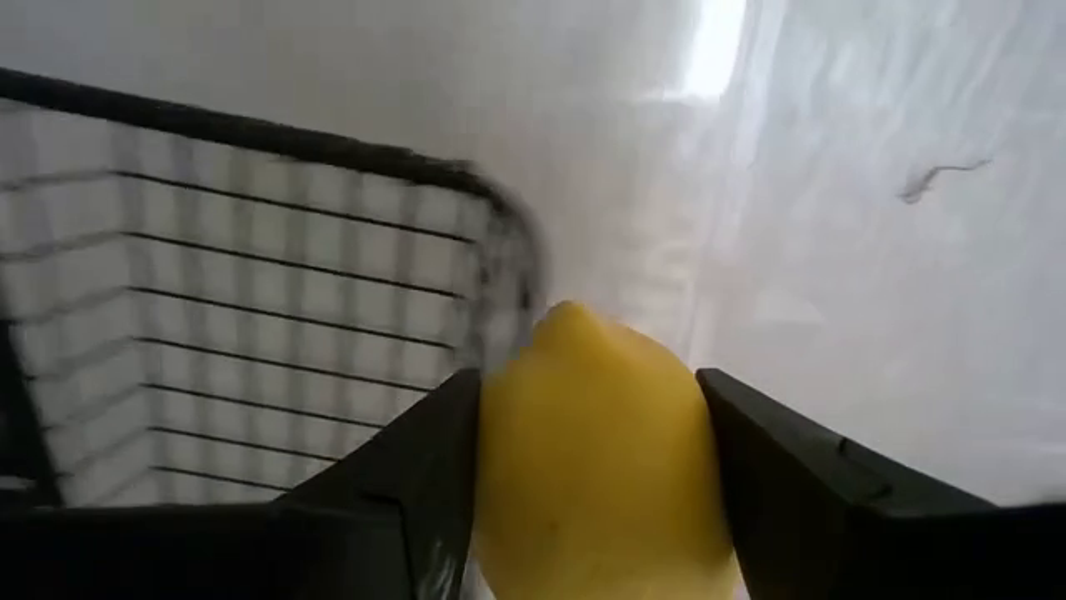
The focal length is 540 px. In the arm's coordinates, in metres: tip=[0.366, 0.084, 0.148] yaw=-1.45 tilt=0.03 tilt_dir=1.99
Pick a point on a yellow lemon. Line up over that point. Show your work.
Yellow lemon: pixel (595, 449)
Where the gripper would land: (594, 395)
Gap right in the picture ~ -0.002 m
Gap up in the picture ~ 0.004 m
Picture right, in the arm's axes = (cos(yaw), sin(yaw)) = (cos(-1.45), sin(-1.45)) = (0.121, -0.993)
Picture up, in the arm's axes = (-sin(yaw), cos(yaw)) = (0.993, 0.121)
Move = gap right * picture right + gap up * picture up = -0.002 * (0.121, -0.993) + 0.004 * (0.993, 0.121) = (0.004, 0.002) m
Target = tip + move = (0.366, 0.084) + (0.004, 0.002) = (0.370, 0.086) m
Distance to move = sqrt(0.004**2 + 0.002**2) = 0.004 m
Lined up already (within 0.02 m)? 0.004 < 0.02, so yes
